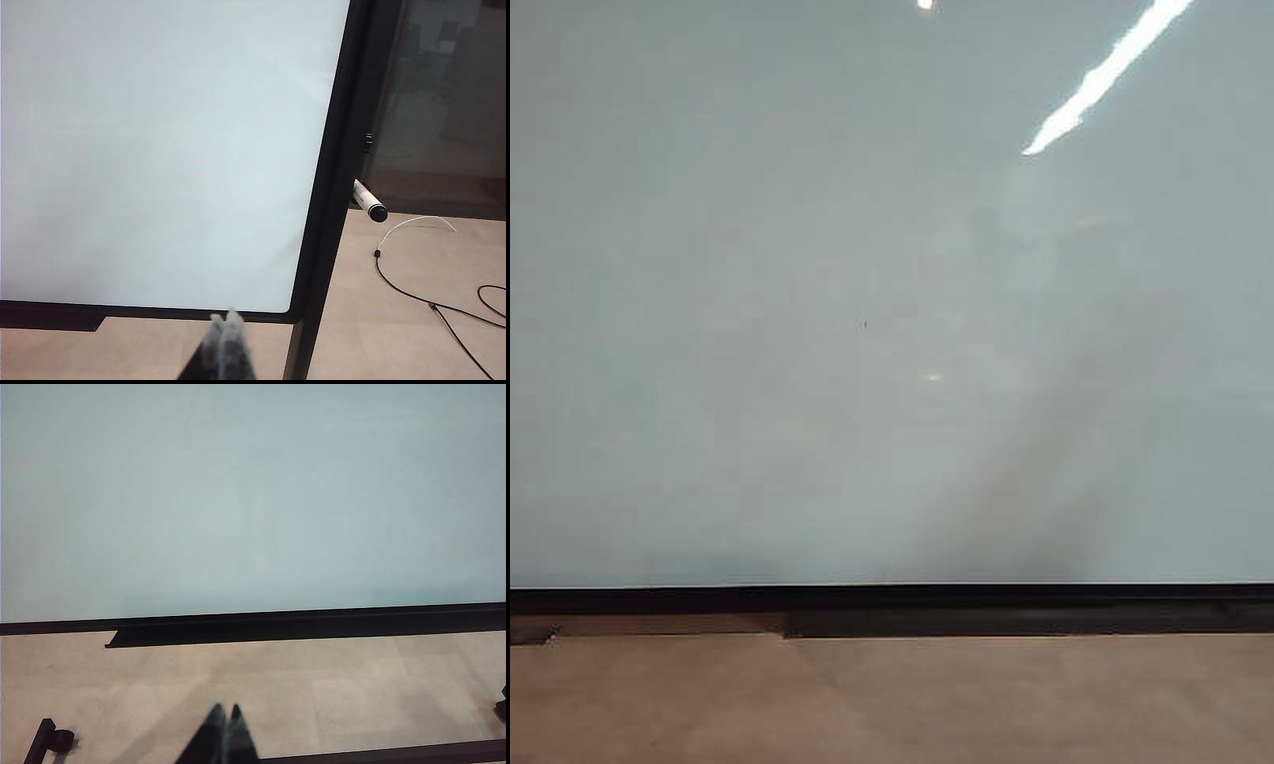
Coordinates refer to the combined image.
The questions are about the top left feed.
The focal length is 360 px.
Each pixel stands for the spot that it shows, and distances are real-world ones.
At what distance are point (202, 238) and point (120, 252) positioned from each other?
0.292ft

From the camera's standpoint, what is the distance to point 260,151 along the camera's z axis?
34.8cm

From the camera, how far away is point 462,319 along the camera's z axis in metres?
1.44

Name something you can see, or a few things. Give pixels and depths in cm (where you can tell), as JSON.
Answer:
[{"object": "pen", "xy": [369, 201], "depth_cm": 32.6}, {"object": "dark glass wall", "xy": [451, 95]}, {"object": "whiteboard", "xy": [157, 150], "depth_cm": 34.2}]

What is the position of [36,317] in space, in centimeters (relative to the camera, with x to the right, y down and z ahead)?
(-24.9, 14.4, 40.5)

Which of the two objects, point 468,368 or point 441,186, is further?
point 441,186

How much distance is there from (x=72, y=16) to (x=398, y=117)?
2.00m

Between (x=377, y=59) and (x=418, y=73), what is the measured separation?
1.87m

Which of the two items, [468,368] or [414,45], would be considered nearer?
[468,368]

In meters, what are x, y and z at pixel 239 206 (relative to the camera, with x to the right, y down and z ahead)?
(-0.018, 0.018, 0.373)

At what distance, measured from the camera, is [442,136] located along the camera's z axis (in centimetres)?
210.1

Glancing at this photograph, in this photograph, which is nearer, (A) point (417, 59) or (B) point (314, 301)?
(B) point (314, 301)

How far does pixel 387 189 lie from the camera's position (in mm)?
2233

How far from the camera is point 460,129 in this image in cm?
208.2

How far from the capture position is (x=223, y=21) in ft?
0.97

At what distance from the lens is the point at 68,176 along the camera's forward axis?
35.0 cm

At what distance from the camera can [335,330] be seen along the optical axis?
1.33 metres

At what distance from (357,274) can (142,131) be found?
1.50 meters
